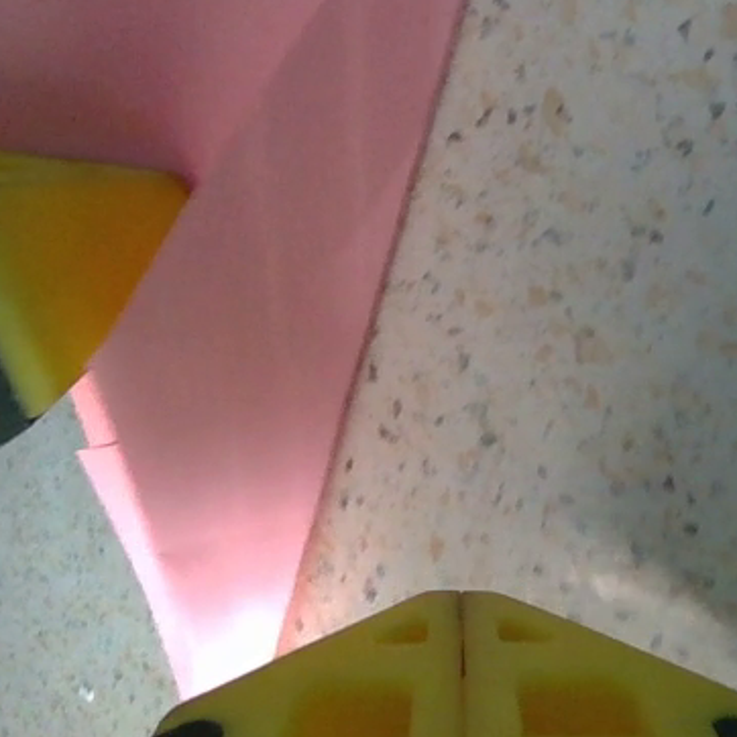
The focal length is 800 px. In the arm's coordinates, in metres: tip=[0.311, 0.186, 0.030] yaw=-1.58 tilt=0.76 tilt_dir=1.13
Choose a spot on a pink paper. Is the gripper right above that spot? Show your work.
Pink paper: at (239, 25)
Spot straight below the gripper: (566, 570)
Offset right in the picture ≈ -0.051 m
Offset up in the picture ≈ 0.077 m
Picture right, in the arm's axes = (cos(yaw), sin(yaw)) = (cos(-1.58), sin(-1.58)) = (-0.009, -1.000)
Picture up, in the arm's axes = (-sin(yaw), cos(yaw)) = (1.000, -0.009)
Move = offset right × picture right + offset up × picture up = -0.051 × (-0.009, -1.000) + 0.077 × (1.000, -0.009) = (0.077, 0.050) m
New position = tip + move = (0.311, 0.186) + (0.077, 0.050) = (0.388, 0.236) m
Distance to move = √(0.077² + 0.050²) = 0.092 m
Lined up (within 0.02 m)? 0.092 ≥ 0.02, so no
